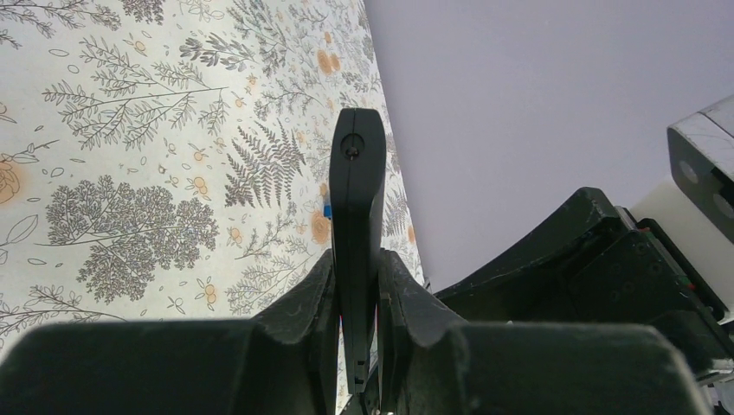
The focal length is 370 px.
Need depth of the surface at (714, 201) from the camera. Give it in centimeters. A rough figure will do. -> 14 centimeters
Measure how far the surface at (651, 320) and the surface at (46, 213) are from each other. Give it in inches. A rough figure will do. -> 13 inches
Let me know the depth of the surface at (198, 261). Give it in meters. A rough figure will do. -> 0.32 meters
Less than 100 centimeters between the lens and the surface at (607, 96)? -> yes
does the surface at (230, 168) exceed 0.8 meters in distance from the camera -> no
